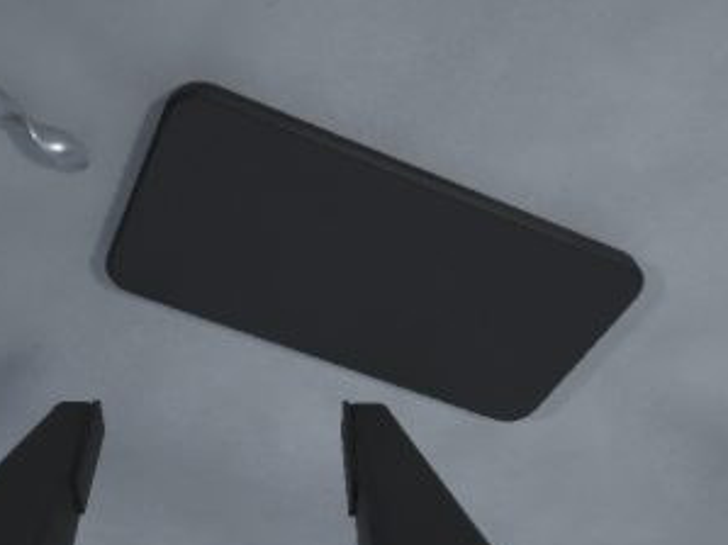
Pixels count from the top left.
how about the phone at (x=361, y=256), is it farther than 100 mm from the camera
(Y/N)
Y
Measured from the camera, is the surface at (x=544, y=534) farther than the surface at (x=483, y=354)? (Y/N)
Y
For this image, determine the depth of the surface at (x=558, y=310). Give it in millimetres. A rough figure will do.
approximately 245 mm
Depth of the surface at (x=232, y=79) from the viewer? Give it in millimetres. A rough figure will do.
approximately 200 mm
Give me the direct distance from the surface at (x=595, y=120) to the phone at (x=361, y=256). Give it in millimetres. A rough figure will do.
approximately 73 mm
The surface at (x=483, y=354) to the surface at (x=3, y=334), how far? Give it in millimetres. A rough figure will do.
approximately 157 mm
How far away does the surface at (x=3, y=334) sit from the point where this was shot? Give it in millimetres. A rough figure will do.
approximately 246 mm
Let me know the depth of the surface at (x=385, y=285). Give it in millimetres. A rough figure will do.
approximately 235 mm
